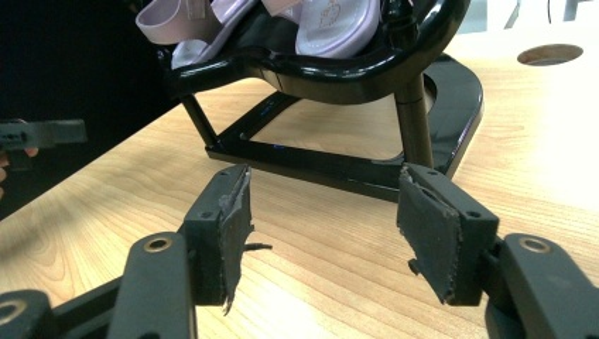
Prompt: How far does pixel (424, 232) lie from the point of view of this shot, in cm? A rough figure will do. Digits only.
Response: 9

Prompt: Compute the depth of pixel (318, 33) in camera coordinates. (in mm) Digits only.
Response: 181

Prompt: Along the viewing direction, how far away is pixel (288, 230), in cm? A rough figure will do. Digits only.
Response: 23

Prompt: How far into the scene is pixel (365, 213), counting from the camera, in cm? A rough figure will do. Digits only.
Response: 22

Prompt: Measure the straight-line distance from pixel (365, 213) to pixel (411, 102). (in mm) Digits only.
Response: 85

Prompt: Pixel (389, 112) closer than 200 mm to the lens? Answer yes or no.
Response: No.

